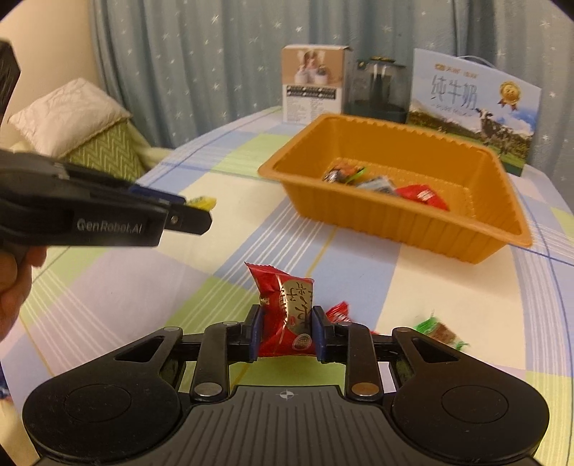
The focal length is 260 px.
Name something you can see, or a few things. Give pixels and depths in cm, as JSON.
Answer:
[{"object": "smaller red wrapped candy", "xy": [339, 312], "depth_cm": 18.5}, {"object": "green zigzag cushion", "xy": [108, 154], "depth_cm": 82.9}]

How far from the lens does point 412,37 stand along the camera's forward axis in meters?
0.439

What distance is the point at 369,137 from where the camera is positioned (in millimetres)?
356

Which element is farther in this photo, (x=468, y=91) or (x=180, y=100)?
(x=180, y=100)

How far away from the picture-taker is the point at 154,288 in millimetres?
226

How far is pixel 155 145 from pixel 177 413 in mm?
1371

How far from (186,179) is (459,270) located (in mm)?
382

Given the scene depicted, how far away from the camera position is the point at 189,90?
907 mm

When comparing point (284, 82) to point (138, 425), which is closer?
point (138, 425)

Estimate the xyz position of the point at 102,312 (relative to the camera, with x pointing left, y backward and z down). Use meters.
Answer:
(0.172, -0.204, 0.061)

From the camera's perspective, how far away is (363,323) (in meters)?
0.194

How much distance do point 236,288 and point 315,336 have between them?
4.96 inches

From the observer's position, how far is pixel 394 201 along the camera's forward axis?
0.205 m

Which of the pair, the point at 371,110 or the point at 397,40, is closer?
the point at 371,110

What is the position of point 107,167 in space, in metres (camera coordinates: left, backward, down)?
(0.689, -0.834, -0.309)

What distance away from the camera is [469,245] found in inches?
8.21

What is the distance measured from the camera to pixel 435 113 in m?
0.410

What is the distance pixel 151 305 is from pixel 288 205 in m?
0.188
